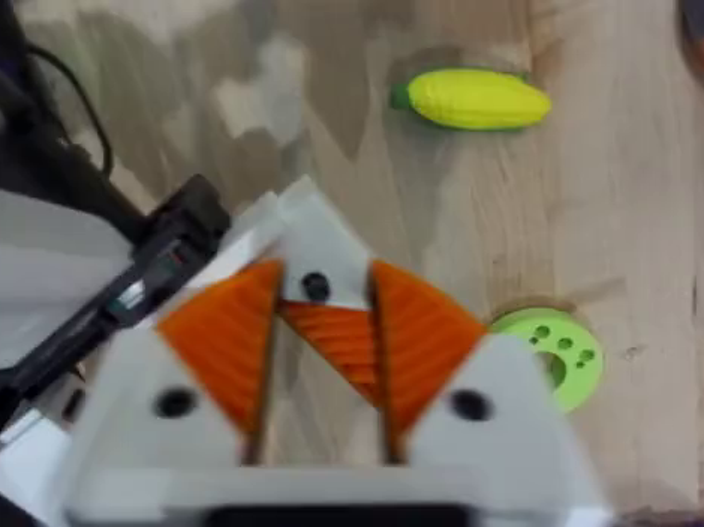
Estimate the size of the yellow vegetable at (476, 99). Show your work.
Physical size ≈ 8.9 cm
Edges: (391, 99), (548, 99)
Size in pixels = 548 − 391 = 157 px
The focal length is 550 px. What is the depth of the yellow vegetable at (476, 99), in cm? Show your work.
Depth = focal length × physical size / size in pixels = 550 × 8.9 / 157 = 31.2 cm
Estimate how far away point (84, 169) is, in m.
0.176
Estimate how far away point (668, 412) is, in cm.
40.5
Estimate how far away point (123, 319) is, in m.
0.173
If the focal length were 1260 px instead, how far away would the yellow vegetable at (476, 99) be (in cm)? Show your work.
Depth = focal length × physical size / size in pixels = 1260 × 8.9 / 157 = 71.4 cm
